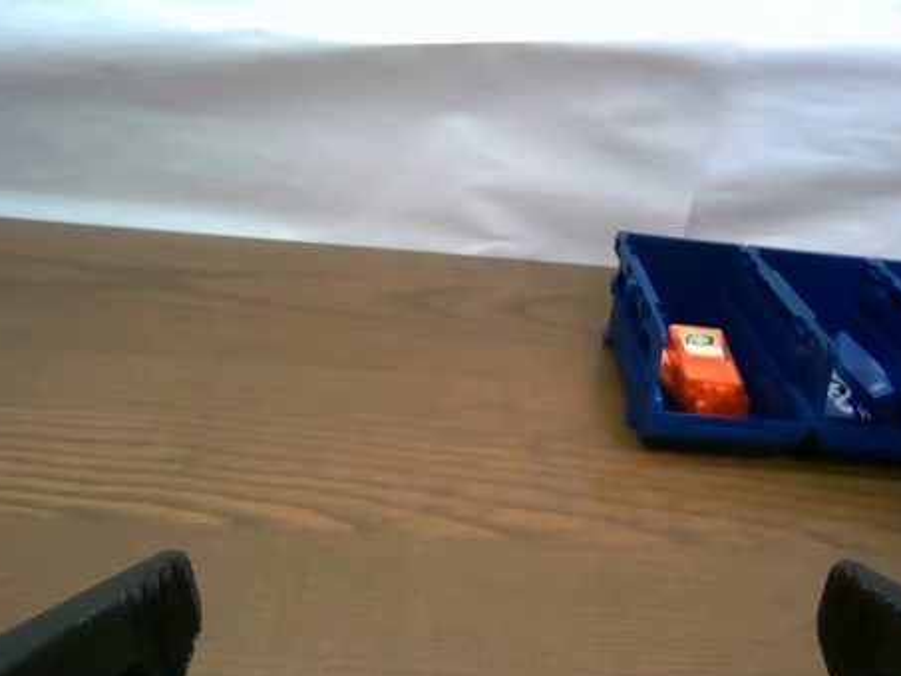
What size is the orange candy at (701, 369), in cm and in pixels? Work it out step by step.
True span ≈ 4.7 cm
Edge pixels: (660, 365), (739, 374)
Span in pixels = √((739 − 660)² + (374 − 365)²) = 80 px
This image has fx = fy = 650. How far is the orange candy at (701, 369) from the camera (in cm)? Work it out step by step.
Distance from the camera = focal length × true span / span in pixels = 650 × 4.7 / 80 = 38.2 cm
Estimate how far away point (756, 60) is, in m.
0.523
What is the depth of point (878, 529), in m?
0.356
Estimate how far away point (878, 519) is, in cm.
36.3
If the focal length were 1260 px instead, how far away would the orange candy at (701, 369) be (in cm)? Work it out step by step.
Distance from the camera = focal length × true span / span in pixels = 1260 × 4.7 / 80 = 74.0 cm
